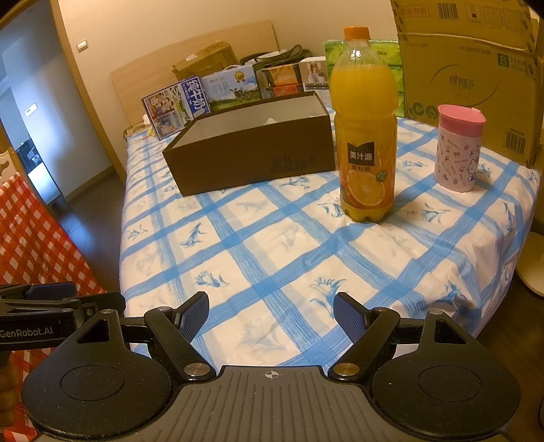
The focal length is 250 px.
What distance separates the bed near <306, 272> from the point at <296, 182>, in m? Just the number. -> 0.219
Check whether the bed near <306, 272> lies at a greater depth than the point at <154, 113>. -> No.
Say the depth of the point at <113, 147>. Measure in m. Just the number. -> 1.597
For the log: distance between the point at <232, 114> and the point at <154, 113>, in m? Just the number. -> 0.551
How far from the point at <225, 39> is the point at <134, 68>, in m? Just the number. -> 0.715
